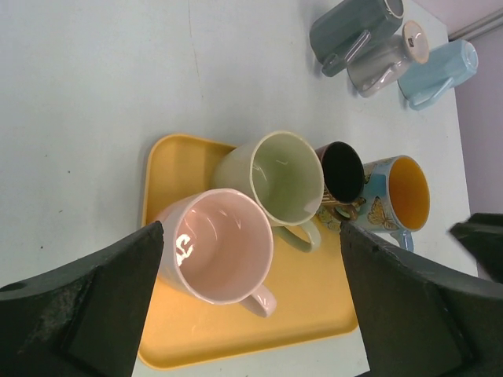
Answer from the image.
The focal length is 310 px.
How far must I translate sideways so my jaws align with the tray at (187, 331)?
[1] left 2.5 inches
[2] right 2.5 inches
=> 1
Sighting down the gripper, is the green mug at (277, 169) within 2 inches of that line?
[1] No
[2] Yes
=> 1
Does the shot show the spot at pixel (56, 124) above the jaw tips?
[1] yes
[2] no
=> 1
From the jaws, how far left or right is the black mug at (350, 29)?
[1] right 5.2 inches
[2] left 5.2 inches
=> 1
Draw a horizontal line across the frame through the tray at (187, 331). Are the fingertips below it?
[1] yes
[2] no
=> 2
